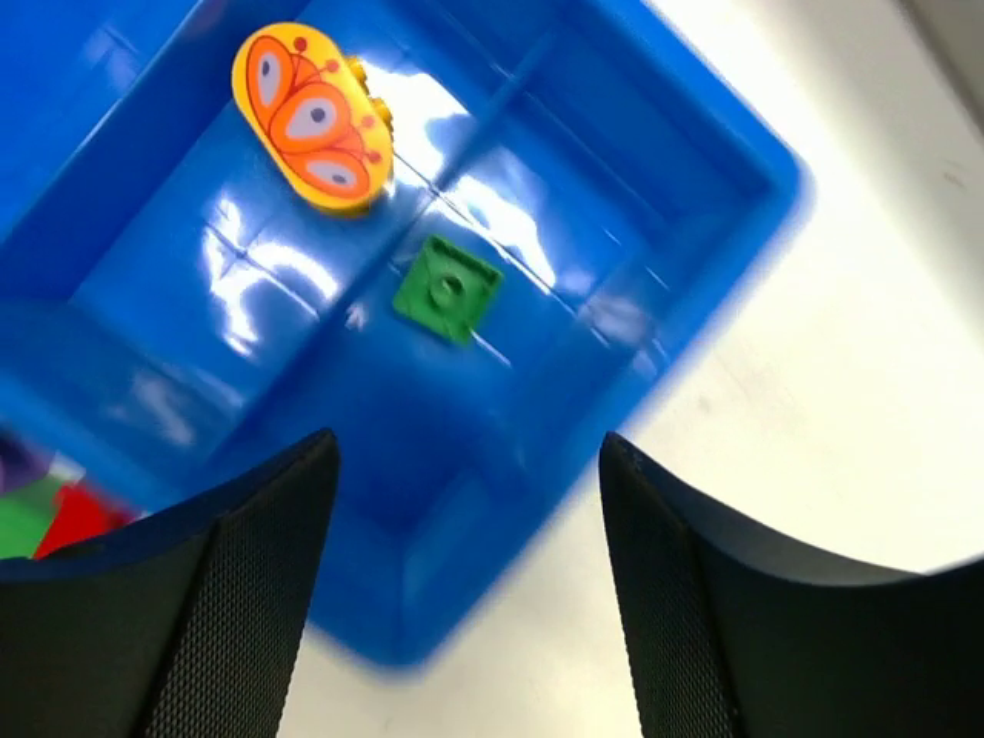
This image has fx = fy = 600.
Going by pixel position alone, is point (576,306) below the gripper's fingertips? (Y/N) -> N.
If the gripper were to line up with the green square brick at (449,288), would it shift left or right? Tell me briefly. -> My answer: left.
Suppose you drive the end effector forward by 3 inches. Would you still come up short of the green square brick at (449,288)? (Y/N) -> Y
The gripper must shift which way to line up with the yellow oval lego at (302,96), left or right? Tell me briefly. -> Left.
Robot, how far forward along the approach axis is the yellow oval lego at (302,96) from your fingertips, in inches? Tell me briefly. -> About 4.7 inches along the axis.
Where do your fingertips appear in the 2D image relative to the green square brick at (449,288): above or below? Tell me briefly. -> The fingertips appear below the green square brick at (449,288) in the 2D image.
